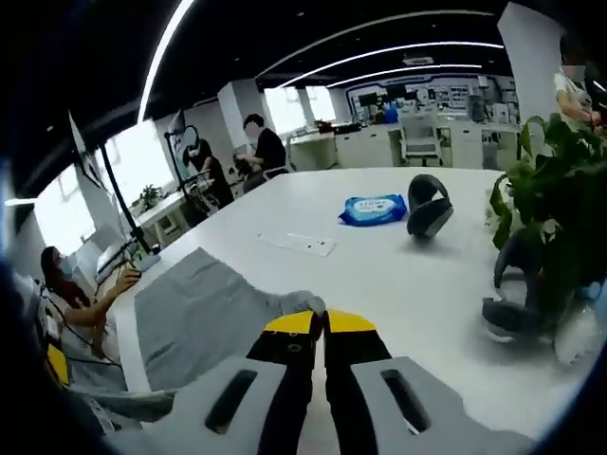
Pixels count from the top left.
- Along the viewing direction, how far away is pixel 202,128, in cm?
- Looks like 386.0 centimeters.
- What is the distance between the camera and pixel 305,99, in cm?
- 557.8 centimeters or so.
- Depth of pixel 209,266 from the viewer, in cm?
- I'd say 51.7 centimeters.
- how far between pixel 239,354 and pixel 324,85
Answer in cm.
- Approximately 734.3 centimeters.
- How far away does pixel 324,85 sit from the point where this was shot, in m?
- It's about 5.721 meters away.
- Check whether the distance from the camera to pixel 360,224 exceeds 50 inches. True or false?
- False
